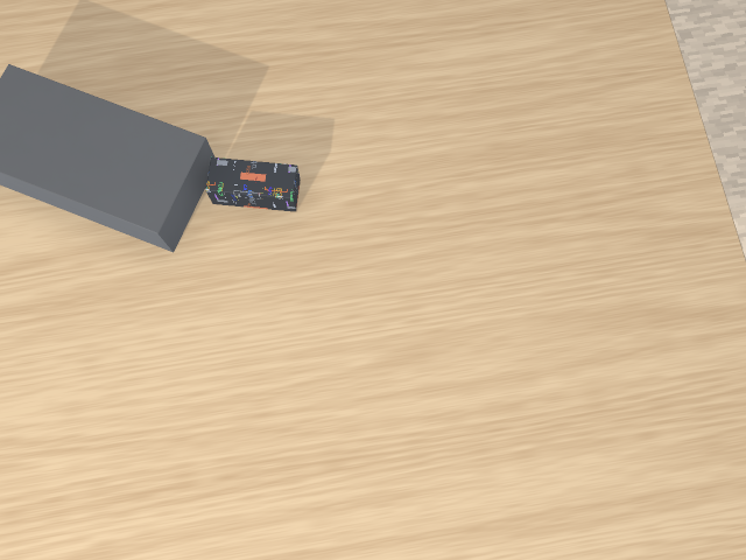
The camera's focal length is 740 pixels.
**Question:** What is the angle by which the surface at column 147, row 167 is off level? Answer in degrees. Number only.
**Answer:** 0

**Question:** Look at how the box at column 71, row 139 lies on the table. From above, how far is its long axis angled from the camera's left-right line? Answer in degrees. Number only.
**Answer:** 22

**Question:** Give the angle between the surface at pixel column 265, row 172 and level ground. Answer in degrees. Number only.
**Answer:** 0

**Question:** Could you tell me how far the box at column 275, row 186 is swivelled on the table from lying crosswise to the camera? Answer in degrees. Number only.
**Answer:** 5

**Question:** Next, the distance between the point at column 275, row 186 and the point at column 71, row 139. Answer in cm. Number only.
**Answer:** 21.4

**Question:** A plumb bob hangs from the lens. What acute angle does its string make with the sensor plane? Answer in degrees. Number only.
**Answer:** 75

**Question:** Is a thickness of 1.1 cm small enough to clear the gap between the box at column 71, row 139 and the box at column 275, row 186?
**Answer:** No.

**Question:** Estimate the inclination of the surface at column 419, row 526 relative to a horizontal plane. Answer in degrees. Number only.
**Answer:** 0

